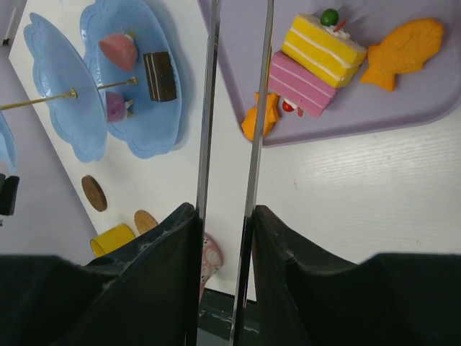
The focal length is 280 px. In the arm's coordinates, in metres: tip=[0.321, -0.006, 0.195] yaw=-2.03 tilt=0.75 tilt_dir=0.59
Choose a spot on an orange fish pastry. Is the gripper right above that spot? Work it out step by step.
Orange fish pastry: pixel (402, 53)
Where the gripper would land: (343, 118)
Error right in the picture: about 0.037 m
Error up in the picture: about 0.064 m
Picture right, in the arm's axes = (cos(yaw), sin(yaw)) = (cos(-2.03), sin(-2.03)) = (-0.443, -0.896)
Picture up, in the arm's axes = (-sin(yaw), cos(yaw)) = (0.896, -0.443)
Move = error right * picture right + error up * picture up = 0.037 * (-0.443, -0.896) + 0.064 * (0.896, -0.443) = (0.041, -0.062) m
Goal = tip + move = (0.321, -0.006) + (0.041, -0.062) = (0.362, -0.068) m
Length of the move = sqrt(0.041^2 + (-0.062)^2) = 0.074 m
Lined up (within 0.02 m)? 0.074 >= 0.02, so no
